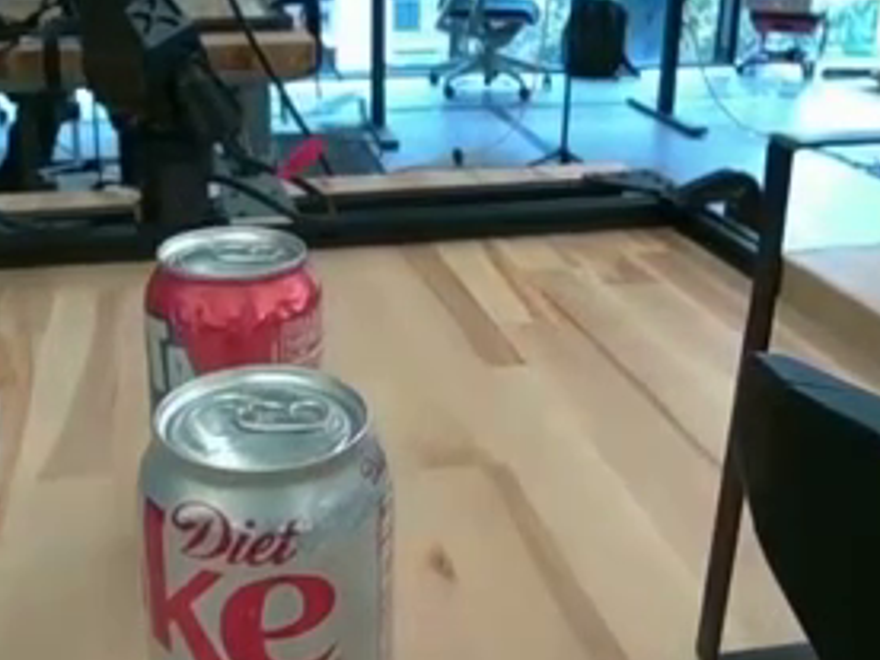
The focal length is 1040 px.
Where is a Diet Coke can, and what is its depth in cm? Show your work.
Pixel: (266, 470)
Endpoints: (145, 591), (387, 591)
Span in the image = 387 - 145 = 242 px
Physical span ≈ 5.8 cm
Depth = focal length · physical span / span in the image = 1040 · 5.8 / 242 = 24.9 cm
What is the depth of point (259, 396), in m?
0.258
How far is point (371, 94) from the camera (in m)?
3.623
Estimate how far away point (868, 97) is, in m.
3.774
